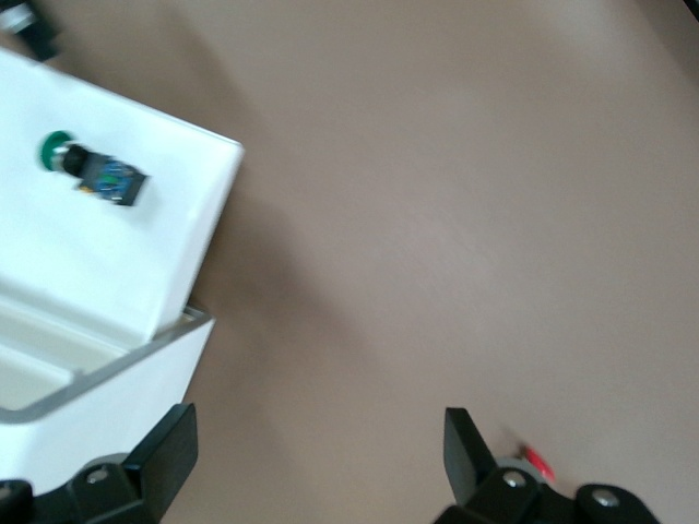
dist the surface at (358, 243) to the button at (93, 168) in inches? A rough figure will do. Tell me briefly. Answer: I get 10 inches.
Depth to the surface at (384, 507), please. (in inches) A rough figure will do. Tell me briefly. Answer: I'd estimate 19 inches.
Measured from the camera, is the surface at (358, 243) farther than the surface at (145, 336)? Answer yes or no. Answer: yes
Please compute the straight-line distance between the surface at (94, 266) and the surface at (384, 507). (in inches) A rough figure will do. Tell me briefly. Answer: It comes to 16 inches.
